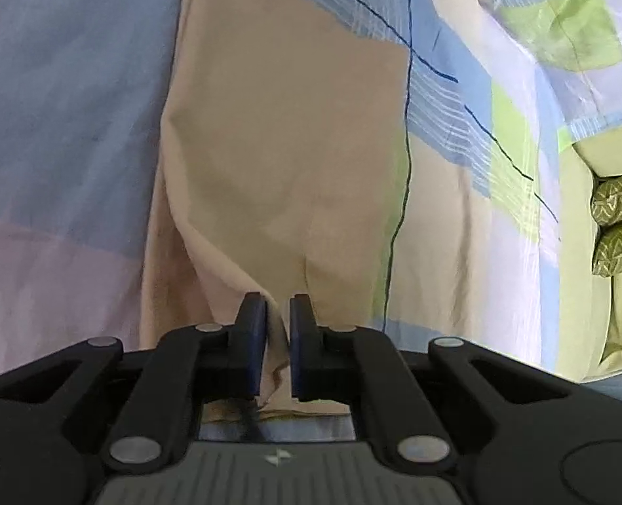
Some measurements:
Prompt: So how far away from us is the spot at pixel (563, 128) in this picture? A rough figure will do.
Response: 691 millimetres

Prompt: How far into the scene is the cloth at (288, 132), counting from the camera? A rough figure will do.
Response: 237 millimetres

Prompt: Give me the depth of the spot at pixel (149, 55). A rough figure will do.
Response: 194 millimetres

